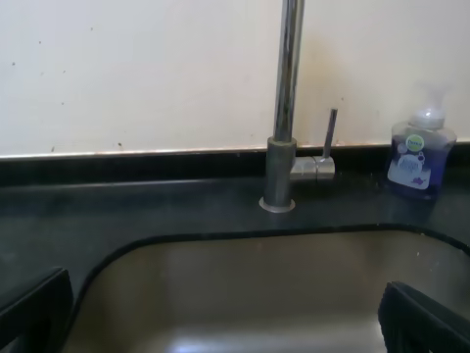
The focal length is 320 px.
### If the robot turns its camera a little to the right, does the soap bottle at (424,140) move toward the middle of the view?
yes

### If someone wants the gripper to touch the soap bottle at (424,140), which way, right or left, should they move it in the camera's view?
right

